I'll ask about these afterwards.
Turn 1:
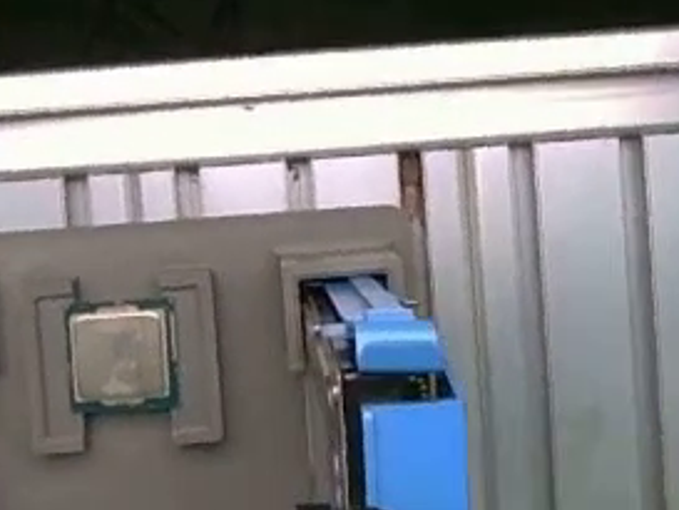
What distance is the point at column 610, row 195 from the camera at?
About 35.7 cm
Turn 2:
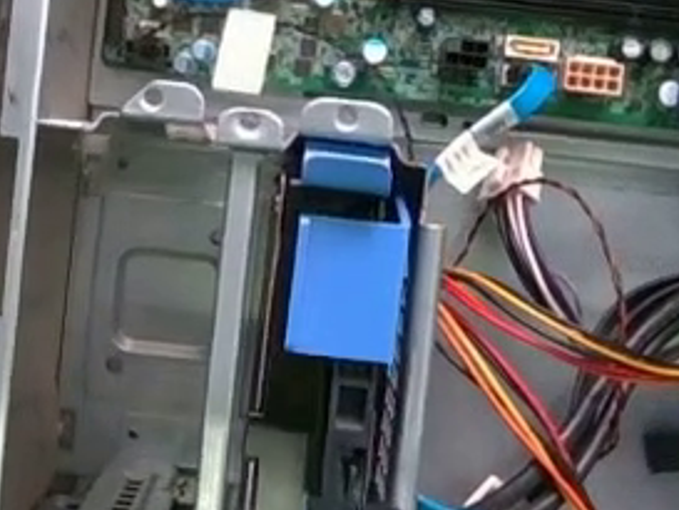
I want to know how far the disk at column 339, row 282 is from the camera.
About 18.5 cm
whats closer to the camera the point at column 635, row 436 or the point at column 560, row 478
The point at column 560, row 478
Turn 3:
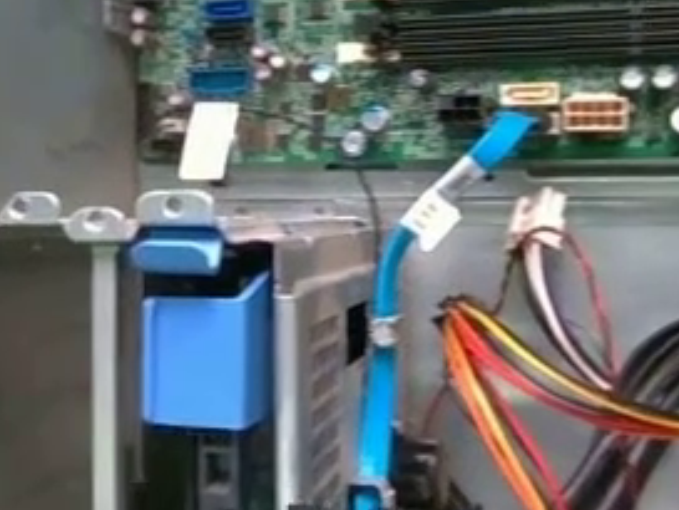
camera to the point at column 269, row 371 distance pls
About 20.9 cm
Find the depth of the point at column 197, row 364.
About 20.1 cm
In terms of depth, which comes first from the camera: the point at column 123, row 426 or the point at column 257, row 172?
The point at column 123, row 426
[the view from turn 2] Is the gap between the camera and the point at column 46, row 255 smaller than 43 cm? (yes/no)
Yes
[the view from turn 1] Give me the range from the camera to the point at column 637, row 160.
About 35.7 cm
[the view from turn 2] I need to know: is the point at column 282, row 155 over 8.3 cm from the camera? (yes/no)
Yes
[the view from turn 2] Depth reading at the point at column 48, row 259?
About 29.9 cm
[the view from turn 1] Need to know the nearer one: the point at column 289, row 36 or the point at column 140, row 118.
The point at column 140, row 118
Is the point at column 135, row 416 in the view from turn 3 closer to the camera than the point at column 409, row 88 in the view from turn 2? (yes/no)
Yes
